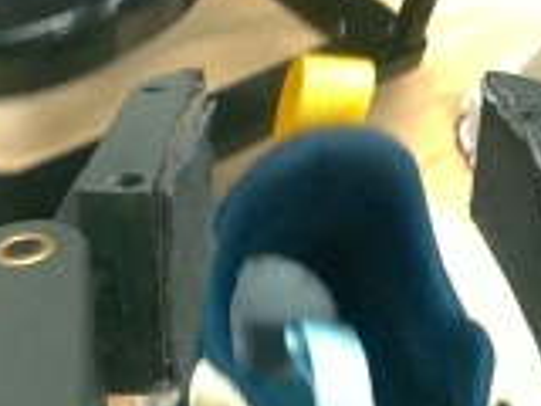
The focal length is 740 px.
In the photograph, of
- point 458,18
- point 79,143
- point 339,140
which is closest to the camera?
point 339,140

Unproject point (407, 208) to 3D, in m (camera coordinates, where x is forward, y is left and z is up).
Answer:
(0.186, -0.035, -0.001)

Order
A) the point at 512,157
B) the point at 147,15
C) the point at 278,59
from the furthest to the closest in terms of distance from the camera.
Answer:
the point at 278,59
the point at 147,15
the point at 512,157

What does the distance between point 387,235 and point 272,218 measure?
1.20 inches

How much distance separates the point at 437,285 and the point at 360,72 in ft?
0.190

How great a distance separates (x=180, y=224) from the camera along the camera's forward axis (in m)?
0.086

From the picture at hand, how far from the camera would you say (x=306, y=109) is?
18.3 centimetres

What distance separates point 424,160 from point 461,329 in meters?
0.172

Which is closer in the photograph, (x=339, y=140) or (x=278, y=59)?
(x=339, y=140)

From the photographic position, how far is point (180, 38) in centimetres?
36.2

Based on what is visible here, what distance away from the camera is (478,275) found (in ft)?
0.977

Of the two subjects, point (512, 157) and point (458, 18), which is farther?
point (458, 18)

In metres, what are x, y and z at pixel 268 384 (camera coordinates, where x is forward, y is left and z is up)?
(0.181, 0.000, -0.043)

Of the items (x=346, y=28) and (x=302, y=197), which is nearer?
(x=302, y=197)

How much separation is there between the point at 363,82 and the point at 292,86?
1.8cm

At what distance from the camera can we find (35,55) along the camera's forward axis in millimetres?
185

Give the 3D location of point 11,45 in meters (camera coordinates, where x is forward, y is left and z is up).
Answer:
(0.182, 0.064, 0.039)

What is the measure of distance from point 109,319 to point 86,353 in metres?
0.022

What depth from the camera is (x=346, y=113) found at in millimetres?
186

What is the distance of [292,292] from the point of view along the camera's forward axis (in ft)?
0.650

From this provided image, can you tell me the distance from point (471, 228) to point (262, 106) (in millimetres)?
105

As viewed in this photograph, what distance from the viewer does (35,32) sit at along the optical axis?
0.184 m

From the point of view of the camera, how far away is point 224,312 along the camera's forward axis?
179 millimetres
